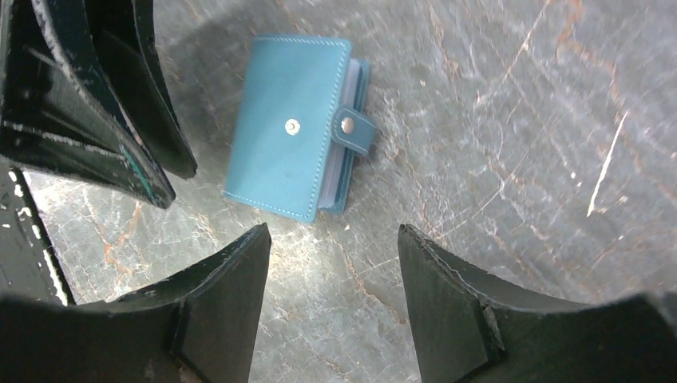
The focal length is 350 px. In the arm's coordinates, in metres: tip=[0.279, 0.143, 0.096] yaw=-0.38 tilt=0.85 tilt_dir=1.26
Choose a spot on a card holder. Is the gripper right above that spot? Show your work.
Card holder: pixel (304, 128)
Going straight down, the gripper lands at: (344, 212)
Error right in the image ≈ -0.021 m
Error up in the image ≈ 0.053 m
Image right, in the arm's axes = (cos(yaw), sin(yaw)) = (cos(-0.38), sin(-0.38)) = (0.929, -0.371)
Image up, in the arm's axes = (-sin(yaw), cos(yaw)) = (0.371, 0.929)
Move = error right × image right + error up × image up = -0.021 × (0.929, -0.371) + 0.053 × (0.371, 0.929) = (0.000, 0.057) m
Goal = tip + move = (0.279, 0.143) + (0.000, 0.057) = (0.279, 0.200) m
Length of the move = √(0.000² + 0.057²) = 0.057 m
Lined up (within 0.02 m)? 0.057 ≥ 0.02, so no
